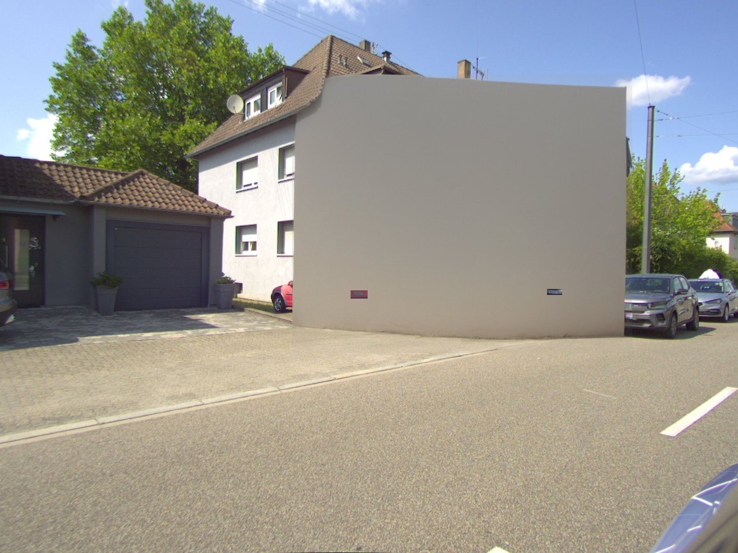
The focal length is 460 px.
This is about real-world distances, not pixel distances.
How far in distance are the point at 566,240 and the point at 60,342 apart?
27284 millimetres

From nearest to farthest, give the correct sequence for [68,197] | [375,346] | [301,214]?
[375,346]
[68,197]
[301,214]

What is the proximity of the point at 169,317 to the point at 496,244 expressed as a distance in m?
15.7

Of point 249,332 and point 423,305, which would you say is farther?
point 423,305

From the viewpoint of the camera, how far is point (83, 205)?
11.9 meters

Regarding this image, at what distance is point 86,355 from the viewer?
22.8 ft

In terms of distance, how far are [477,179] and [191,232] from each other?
13.7 metres

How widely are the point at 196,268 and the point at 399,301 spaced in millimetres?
8113

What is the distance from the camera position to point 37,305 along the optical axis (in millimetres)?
11229

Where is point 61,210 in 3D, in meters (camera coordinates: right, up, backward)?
(-8.12, 1.67, -11.56)

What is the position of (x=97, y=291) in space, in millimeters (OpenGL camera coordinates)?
(-6810, -353, -11081)

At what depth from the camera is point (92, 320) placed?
1040 centimetres

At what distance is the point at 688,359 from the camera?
866cm

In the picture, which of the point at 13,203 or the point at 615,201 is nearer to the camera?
the point at 13,203

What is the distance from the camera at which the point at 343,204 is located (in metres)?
16.3

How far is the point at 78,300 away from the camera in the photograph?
11.9 m

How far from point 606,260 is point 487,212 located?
13.8 meters

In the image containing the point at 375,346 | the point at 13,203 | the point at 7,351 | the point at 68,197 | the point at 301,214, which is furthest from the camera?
the point at 301,214

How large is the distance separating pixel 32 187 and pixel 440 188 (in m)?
14.7

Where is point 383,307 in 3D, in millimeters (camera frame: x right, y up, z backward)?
(483, -1039, -16051)

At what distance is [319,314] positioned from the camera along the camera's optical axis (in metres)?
13.7

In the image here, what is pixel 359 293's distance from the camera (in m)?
13.1
